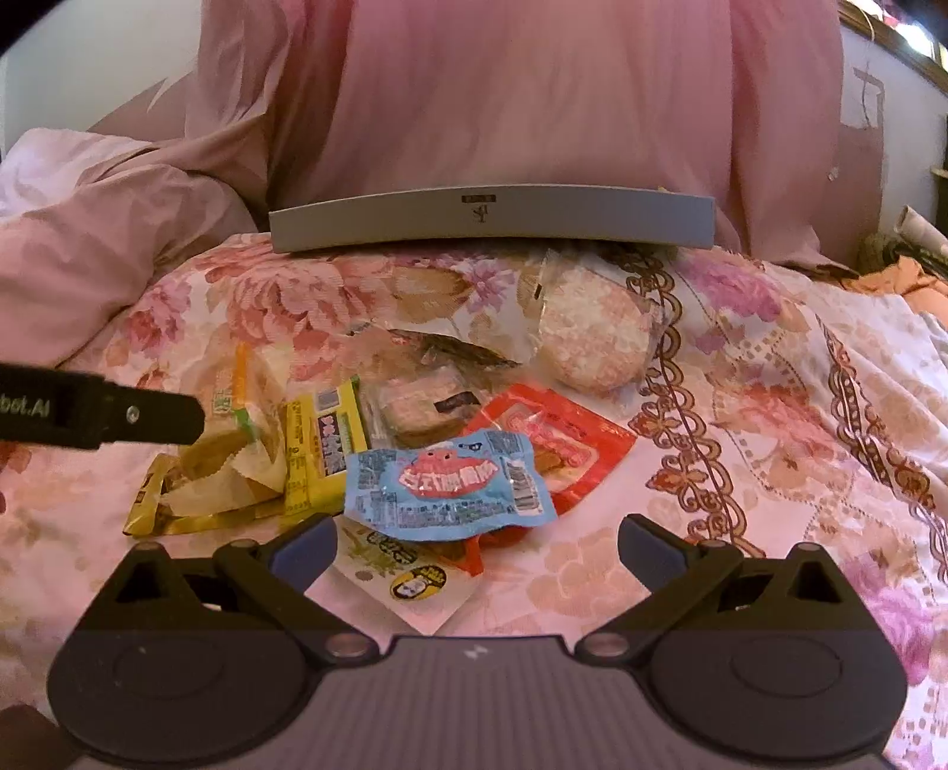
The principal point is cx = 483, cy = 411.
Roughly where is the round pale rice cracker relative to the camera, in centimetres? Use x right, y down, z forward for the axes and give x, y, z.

[7.1, -4.5, 26.2]

